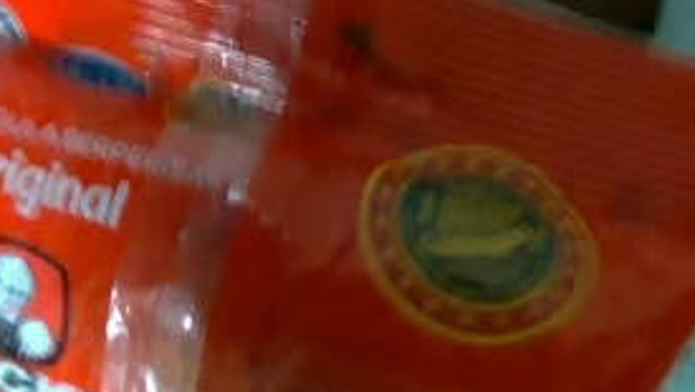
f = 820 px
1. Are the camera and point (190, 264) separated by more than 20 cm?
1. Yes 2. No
2
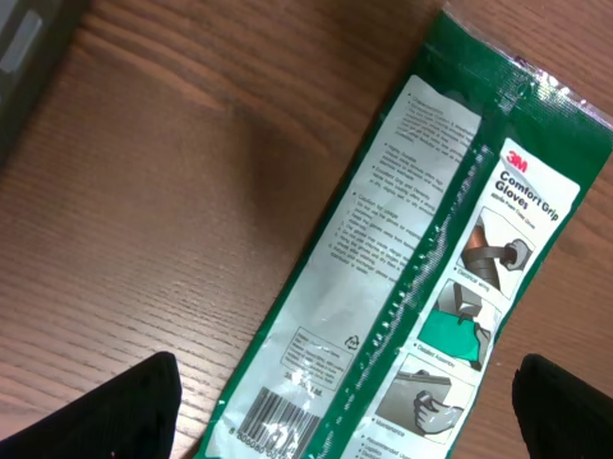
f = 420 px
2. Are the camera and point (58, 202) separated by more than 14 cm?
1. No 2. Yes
2
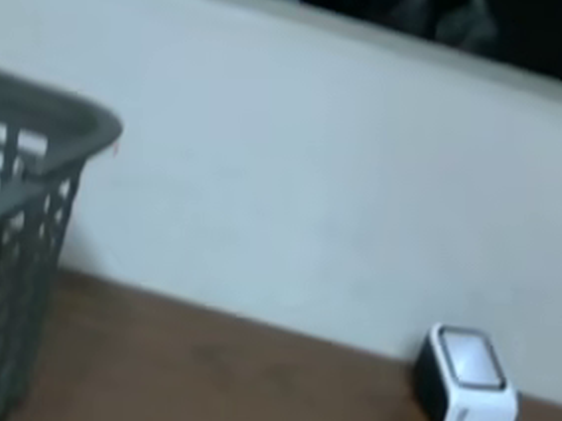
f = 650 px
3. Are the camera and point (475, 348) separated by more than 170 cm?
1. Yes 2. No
2
